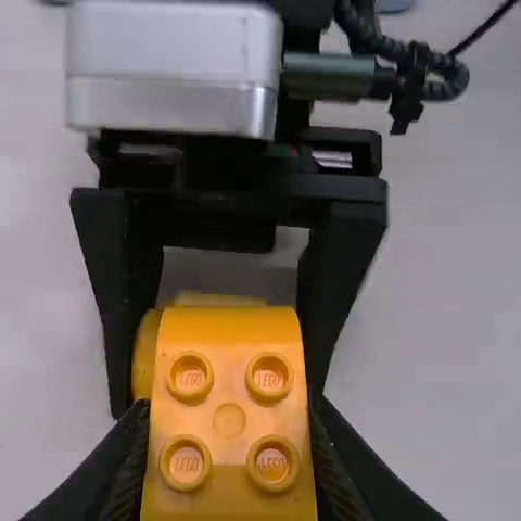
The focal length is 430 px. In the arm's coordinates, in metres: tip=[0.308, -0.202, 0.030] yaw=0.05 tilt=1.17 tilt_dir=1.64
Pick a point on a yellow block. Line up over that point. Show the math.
Yellow block: at (229, 442)
Spot straight below the gripper: (229, 418)
Error right in the image ≈ 0.000 m
Error up in the image ≈ -0.010 m
Image right, in the arm's axes = (cos(yaw), sin(yaw)) = (cos(0.05), sin(0.05)) = (0.999, 0.050)
Image up, in the arm's axes = (-sin(yaw), cos(yaw)) = (-0.050, 0.999)
Move = error right * image right + error up * image up = 0.000 * (0.999, 0.050) + (-0.010) * (-0.050, 0.999) = (0.001, -0.010) m
Target = tip + move = (0.308, -0.202) + (0.001, -0.010) = (0.309, -0.212) m
Length of the move = sqrt(0.001^2 + (-0.010)^2) = 0.010 m
Lined up to begin with (within 0.02 m)? 0.010 < 0.02, so yes
